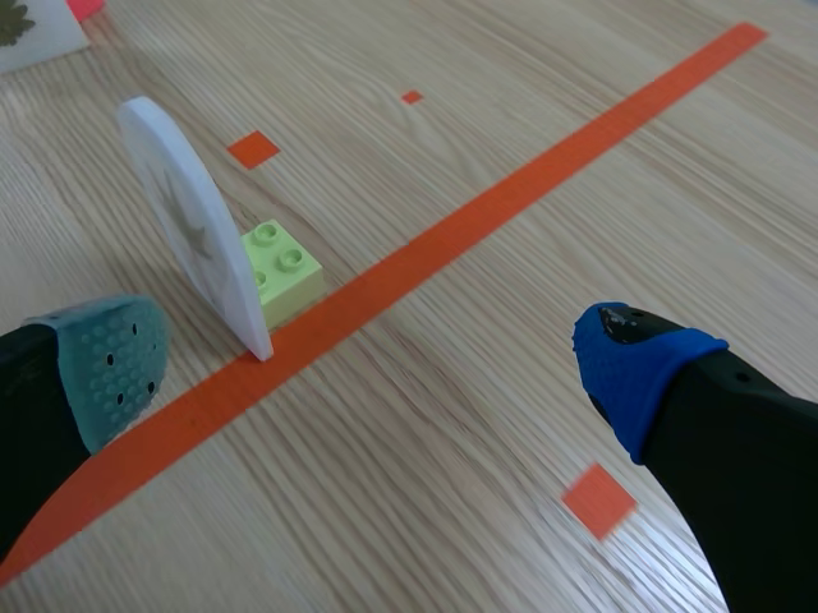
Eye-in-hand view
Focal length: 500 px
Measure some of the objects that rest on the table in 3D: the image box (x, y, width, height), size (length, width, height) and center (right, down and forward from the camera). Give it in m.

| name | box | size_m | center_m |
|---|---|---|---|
| white card | [118, 97, 154, 263] | [0.055, 0.016, 0.085] | [-0.066, -0.019, 0.163] |

